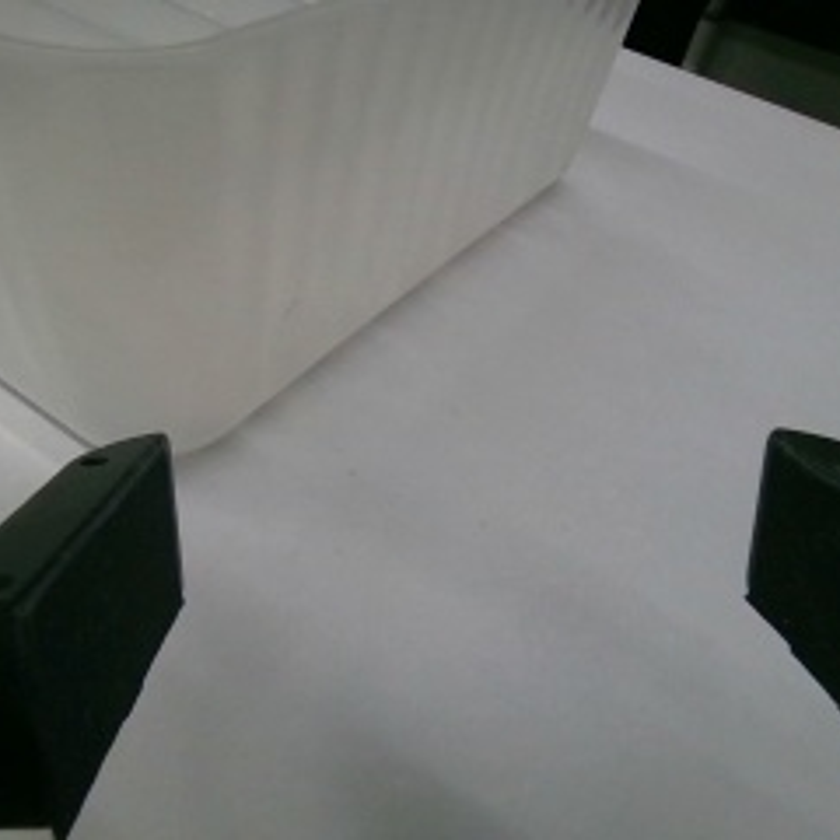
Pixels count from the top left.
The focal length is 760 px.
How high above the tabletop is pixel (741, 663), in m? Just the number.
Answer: 0.000
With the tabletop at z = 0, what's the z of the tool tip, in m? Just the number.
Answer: 0.059
